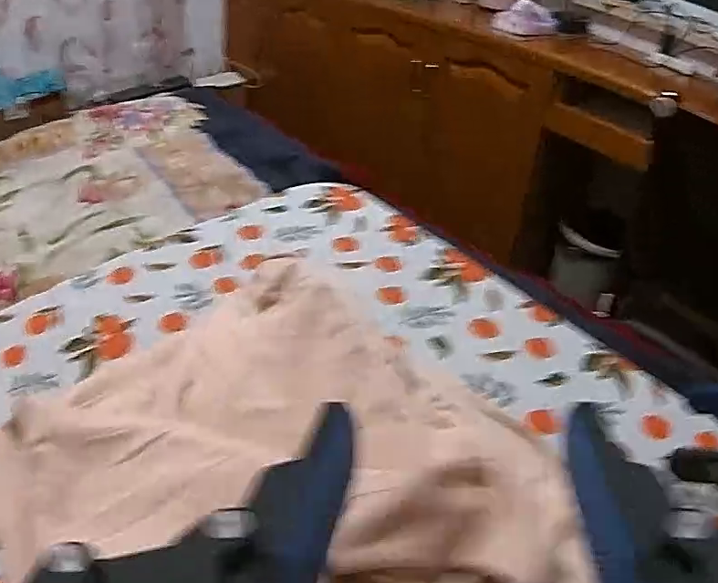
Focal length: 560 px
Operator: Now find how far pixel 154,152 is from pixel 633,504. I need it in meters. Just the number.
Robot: 1.22
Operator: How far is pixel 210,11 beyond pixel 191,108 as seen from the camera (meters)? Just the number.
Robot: 0.65
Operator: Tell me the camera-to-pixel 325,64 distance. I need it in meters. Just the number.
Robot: 1.71
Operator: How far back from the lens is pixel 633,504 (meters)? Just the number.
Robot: 0.08
